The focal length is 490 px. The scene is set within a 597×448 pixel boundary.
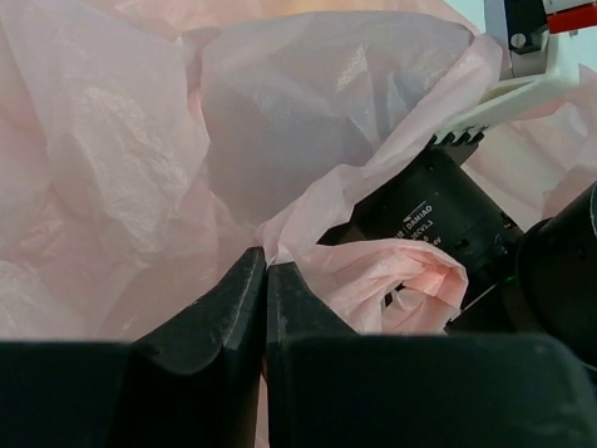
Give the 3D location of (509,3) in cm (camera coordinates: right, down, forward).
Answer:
(8.1, -8.4, 18.4)

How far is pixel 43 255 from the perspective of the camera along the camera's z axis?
241 millimetres

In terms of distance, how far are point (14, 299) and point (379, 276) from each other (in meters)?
0.185

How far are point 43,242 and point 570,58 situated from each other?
0.250m

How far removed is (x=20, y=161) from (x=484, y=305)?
23.3 cm

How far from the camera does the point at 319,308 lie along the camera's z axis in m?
0.098

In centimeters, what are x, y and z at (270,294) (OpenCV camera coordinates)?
(-0.6, 1.5, 10.7)

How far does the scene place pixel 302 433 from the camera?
0.103ft

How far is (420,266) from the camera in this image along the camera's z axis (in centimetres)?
14.4

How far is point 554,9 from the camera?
0.174 metres

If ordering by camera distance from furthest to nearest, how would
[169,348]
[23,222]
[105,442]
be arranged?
[23,222]
[169,348]
[105,442]

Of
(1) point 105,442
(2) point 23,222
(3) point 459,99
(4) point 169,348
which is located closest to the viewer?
(1) point 105,442

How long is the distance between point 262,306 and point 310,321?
0.056 feet

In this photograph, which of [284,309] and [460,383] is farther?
[284,309]

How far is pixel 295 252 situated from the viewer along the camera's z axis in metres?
0.135

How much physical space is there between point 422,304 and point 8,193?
0.671 feet

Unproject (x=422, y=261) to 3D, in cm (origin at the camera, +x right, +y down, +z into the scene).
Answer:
(3.6, 1.1, 14.4)

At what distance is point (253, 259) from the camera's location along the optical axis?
0.433 feet

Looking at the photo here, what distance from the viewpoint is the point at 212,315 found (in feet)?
0.307

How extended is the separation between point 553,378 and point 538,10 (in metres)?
0.184

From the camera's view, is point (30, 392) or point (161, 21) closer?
point (30, 392)

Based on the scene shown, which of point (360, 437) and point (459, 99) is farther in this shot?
point (459, 99)

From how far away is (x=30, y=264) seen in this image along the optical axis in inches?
9.40
